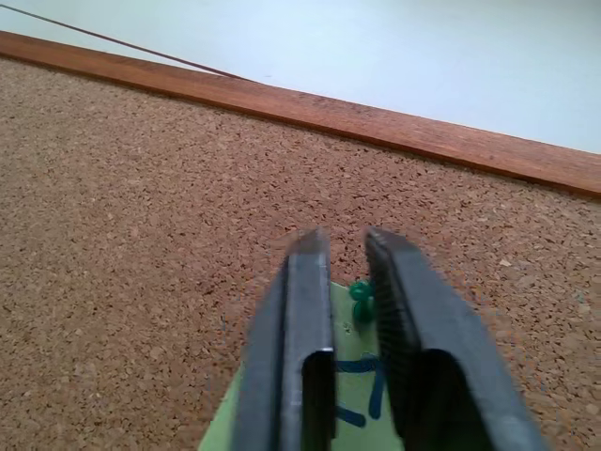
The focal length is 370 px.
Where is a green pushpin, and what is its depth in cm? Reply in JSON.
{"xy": [360, 291], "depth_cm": 10.4}
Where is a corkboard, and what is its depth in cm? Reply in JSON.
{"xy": [151, 209], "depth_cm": 13.3}
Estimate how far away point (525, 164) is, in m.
0.126
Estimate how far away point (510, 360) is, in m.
0.094
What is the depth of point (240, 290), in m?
0.112
